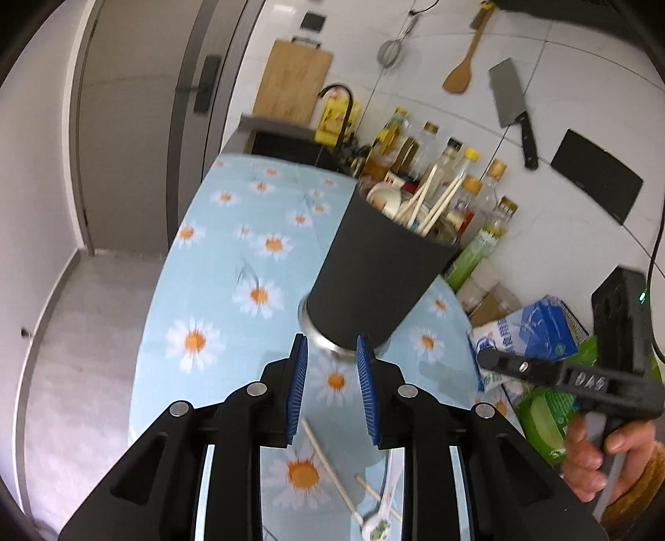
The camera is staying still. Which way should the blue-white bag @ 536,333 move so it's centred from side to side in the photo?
Left
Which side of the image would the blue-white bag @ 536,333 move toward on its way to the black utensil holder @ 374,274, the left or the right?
Left
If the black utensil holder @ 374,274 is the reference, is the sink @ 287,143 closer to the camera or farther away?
Farther
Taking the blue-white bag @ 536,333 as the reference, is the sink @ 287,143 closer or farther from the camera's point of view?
Farther
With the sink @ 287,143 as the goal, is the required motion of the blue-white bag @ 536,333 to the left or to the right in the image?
Left
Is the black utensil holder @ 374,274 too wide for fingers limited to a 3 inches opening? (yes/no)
Yes
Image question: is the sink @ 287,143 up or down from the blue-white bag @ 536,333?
Up
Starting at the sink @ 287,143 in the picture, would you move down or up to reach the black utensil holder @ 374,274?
Down
